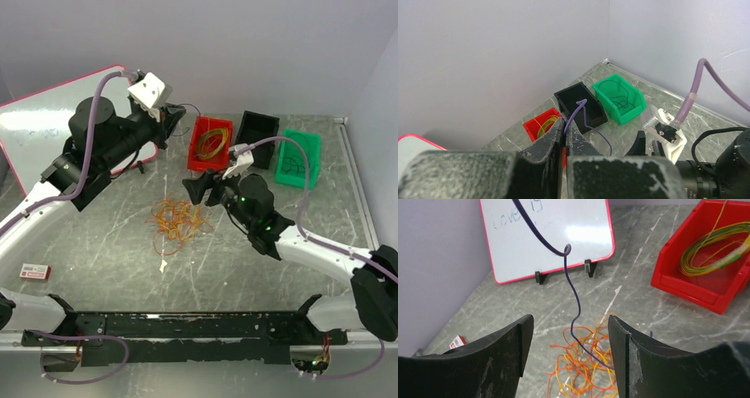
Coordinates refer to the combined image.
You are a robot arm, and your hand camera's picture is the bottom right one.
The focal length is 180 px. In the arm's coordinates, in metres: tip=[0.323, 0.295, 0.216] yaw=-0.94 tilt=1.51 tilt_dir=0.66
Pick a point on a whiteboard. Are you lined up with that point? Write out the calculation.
Whiteboard: at (534, 248)
Going straight down, the gripper lands at: (622, 375)
Error right in the image ≈ -0.178 m
Error up in the image ≈ 0.327 m
Image right, in the arm's axes = (cos(yaw), sin(yaw)) = (cos(-0.94), sin(-0.94)) = (0.590, -0.808)
Image up, in the arm's axes = (-sin(yaw), cos(yaw)) = (0.808, 0.590)
Move = error right × image right + error up × image up = -0.178 × (0.590, -0.808) + 0.327 × (0.808, 0.590) = (0.159, 0.337) m
Goal = tip + move = (0.323, 0.295) + (0.159, 0.337) = (0.482, 0.632) m
Length of the move = √(0.159² + 0.337²) = 0.373 m
Lined up (within 0.02 m)? 0.373 ≥ 0.02, so no
